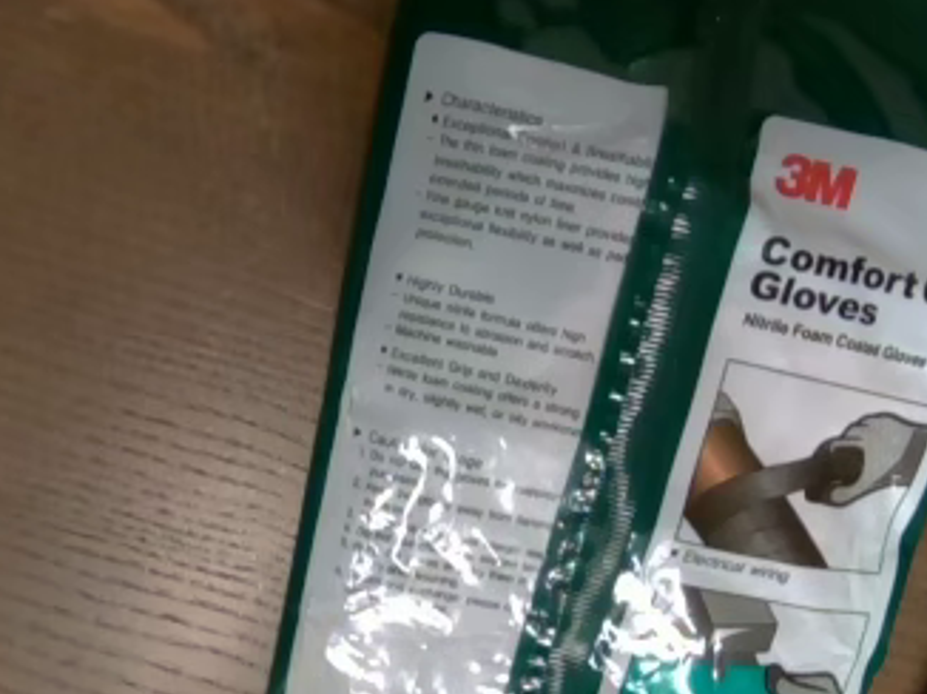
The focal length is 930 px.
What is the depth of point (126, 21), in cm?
18.7
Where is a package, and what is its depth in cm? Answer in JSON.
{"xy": [723, 174], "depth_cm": 17.7}
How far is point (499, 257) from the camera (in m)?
0.185
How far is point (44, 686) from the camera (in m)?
0.231
